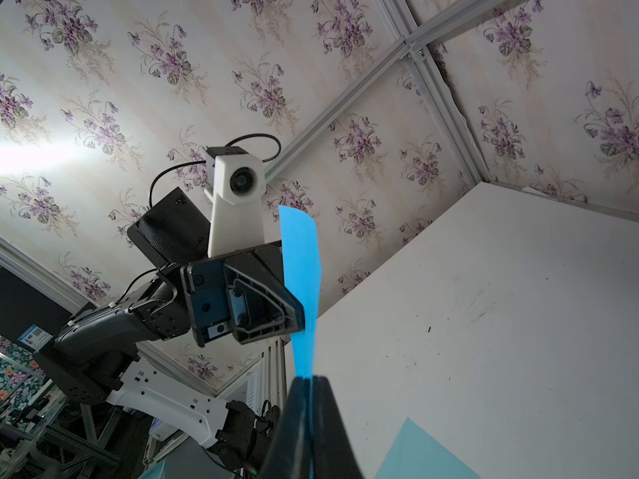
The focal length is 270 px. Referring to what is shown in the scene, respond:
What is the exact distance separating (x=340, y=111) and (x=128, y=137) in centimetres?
49.3

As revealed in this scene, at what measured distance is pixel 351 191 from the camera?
0.742m

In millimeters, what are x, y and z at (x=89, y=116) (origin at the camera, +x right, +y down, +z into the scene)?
(-511, -255, 566)

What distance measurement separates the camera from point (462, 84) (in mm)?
634

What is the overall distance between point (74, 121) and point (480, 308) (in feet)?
2.979

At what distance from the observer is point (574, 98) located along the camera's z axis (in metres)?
0.444

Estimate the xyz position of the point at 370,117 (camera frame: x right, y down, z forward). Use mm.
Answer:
(125, -286, 683)

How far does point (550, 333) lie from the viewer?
0.410 m

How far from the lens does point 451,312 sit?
53.5 cm

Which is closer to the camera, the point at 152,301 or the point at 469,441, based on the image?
the point at 152,301

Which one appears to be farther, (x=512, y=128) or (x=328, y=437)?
(x=512, y=128)

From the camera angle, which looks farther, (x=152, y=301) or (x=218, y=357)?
(x=218, y=357)

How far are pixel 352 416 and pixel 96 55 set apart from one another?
852mm

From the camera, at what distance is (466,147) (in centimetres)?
72.2

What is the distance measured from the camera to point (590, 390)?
344 mm

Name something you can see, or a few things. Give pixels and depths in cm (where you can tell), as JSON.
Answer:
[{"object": "blue paper", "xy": [302, 256]}, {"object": "white table", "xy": [520, 311], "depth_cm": 45.6}]

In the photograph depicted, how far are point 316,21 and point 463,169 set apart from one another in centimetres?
51.5

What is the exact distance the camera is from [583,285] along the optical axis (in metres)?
0.427
